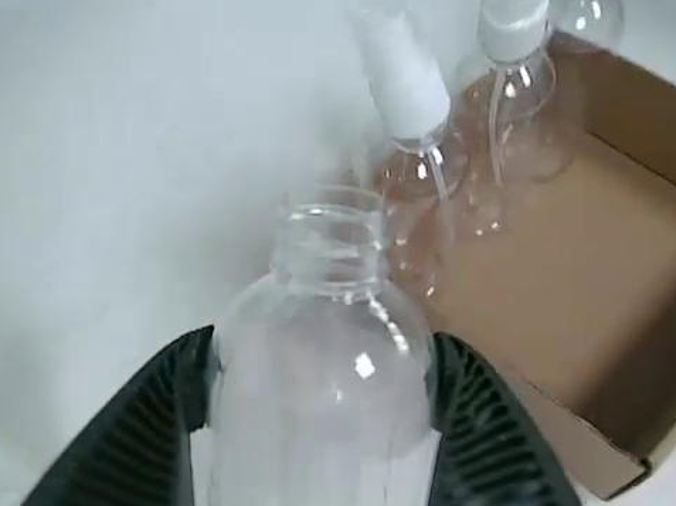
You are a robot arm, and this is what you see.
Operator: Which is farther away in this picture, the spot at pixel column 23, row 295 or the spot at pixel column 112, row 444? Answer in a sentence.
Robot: When the spot at pixel column 23, row 295 and the spot at pixel column 112, row 444 are compared by camera distance, the farther is the spot at pixel column 23, row 295.
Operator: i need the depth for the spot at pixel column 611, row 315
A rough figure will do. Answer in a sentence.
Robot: The spot at pixel column 611, row 315 sits 365 mm from the camera.
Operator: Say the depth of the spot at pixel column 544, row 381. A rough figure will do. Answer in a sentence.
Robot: The spot at pixel column 544, row 381 is at a depth of 347 mm.
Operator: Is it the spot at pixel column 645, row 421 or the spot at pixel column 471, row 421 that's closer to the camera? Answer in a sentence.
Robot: For the spot at pixel column 645, row 421 versus the spot at pixel column 471, row 421, closer to the camera is the spot at pixel column 471, row 421.
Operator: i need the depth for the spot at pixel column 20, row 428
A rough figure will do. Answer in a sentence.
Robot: The z-distance from the camera to the spot at pixel column 20, row 428 is 329 mm.
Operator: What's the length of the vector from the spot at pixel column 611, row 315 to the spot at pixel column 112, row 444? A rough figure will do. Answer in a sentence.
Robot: As the crow flies, the spot at pixel column 611, row 315 to the spot at pixel column 112, row 444 is 327 mm.
